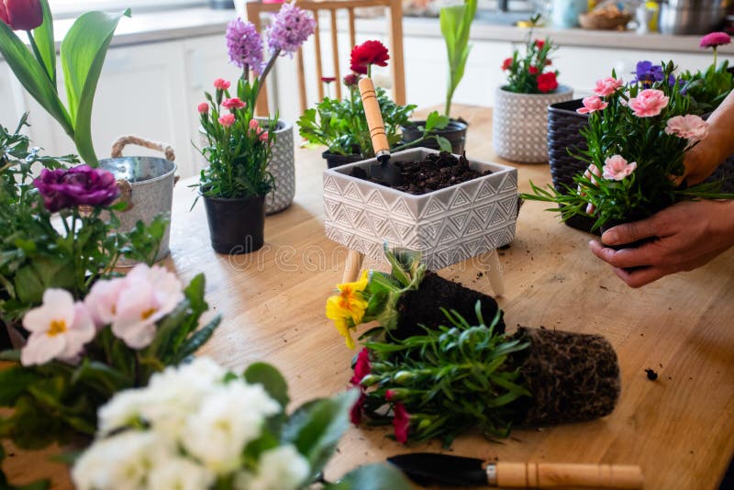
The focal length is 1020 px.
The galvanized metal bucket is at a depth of 4.1 feet.
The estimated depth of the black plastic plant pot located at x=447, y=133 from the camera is 4.9 feet.
